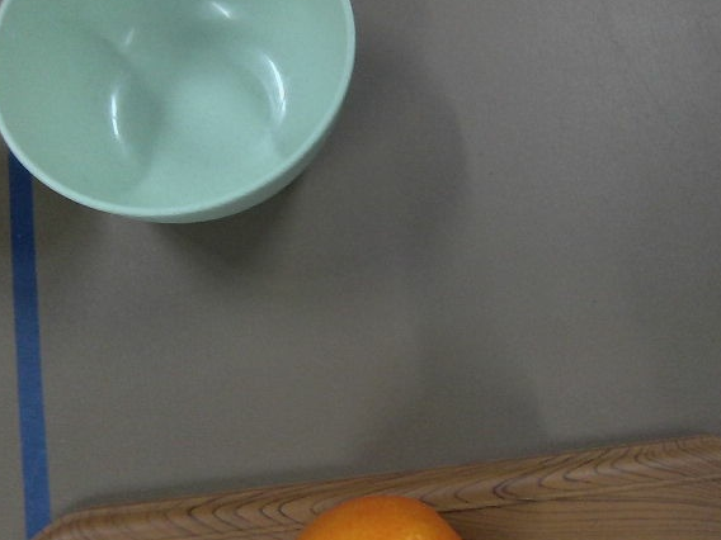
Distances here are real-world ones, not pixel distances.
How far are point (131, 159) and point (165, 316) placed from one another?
0.07 m

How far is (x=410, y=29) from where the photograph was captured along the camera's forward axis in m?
0.28

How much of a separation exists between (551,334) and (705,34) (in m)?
0.17

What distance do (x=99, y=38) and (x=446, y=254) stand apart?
17.7 centimetres

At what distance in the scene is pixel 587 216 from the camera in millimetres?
258

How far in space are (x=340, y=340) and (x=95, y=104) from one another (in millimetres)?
148

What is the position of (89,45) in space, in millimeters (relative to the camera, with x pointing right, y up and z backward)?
(-116, 96, -256)

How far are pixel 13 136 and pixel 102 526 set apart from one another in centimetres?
14.8

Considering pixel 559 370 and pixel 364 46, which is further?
pixel 364 46

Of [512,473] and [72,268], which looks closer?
[512,473]

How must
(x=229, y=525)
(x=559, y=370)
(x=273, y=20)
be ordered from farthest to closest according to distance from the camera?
(x=273, y=20) → (x=559, y=370) → (x=229, y=525)

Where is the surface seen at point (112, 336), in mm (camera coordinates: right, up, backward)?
(-105, -28, -252)

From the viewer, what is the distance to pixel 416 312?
0.25 meters

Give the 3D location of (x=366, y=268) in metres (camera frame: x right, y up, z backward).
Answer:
(0.003, 0.001, -0.256)

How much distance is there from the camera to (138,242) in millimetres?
262

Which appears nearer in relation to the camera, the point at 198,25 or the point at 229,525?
the point at 229,525

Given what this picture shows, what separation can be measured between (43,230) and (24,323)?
4.2 cm

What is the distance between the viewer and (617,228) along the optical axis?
0.26 metres

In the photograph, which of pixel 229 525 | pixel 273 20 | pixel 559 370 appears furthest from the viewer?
pixel 273 20

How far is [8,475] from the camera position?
0.786 ft

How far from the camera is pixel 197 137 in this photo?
268mm

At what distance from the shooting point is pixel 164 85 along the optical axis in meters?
0.27

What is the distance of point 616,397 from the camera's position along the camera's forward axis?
239mm
